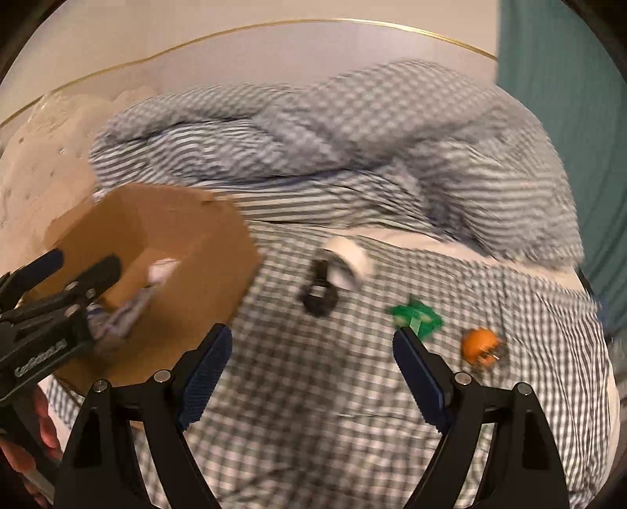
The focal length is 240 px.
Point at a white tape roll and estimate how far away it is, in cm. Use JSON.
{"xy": [349, 262], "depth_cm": 31.4}
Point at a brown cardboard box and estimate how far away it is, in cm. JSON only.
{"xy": [140, 223], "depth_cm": 36.7}
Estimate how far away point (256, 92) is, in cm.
46.6
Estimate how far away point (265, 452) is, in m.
0.195
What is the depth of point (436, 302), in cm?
34.6
